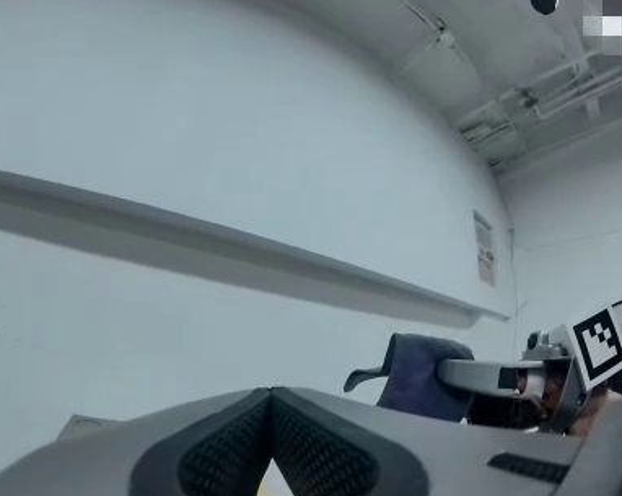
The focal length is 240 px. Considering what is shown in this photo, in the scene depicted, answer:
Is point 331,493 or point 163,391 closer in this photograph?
point 331,493

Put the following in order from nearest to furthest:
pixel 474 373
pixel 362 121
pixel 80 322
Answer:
pixel 474 373, pixel 80 322, pixel 362 121

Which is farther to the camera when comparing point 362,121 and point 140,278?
point 362,121

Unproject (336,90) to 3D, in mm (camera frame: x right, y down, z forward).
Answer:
(159, -862, 1250)

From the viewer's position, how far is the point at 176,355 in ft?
2.286

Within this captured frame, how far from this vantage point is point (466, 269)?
1.622 meters

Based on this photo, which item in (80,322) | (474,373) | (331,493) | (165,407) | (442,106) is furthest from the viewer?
(442,106)

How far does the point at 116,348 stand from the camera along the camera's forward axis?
591 mm

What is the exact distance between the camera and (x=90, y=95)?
0.562 m

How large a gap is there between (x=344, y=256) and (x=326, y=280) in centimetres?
18.2

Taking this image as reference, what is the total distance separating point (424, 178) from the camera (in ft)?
5.019

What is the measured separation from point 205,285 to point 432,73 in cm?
232.7

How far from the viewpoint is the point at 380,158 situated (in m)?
1.296

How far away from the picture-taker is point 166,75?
2.407 ft

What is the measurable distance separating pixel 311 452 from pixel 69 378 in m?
0.920

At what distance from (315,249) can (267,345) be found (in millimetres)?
414

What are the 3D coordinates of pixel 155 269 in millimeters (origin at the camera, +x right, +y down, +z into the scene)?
(-525, 65, 723)

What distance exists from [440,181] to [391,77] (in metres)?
0.877

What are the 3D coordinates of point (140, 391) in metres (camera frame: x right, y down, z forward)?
(-0.549, 0.472, 0.600)

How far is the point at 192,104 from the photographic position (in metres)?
0.767

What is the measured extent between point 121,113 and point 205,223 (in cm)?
48.8

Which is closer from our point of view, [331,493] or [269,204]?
[331,493]

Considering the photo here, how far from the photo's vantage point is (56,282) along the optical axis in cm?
52.4
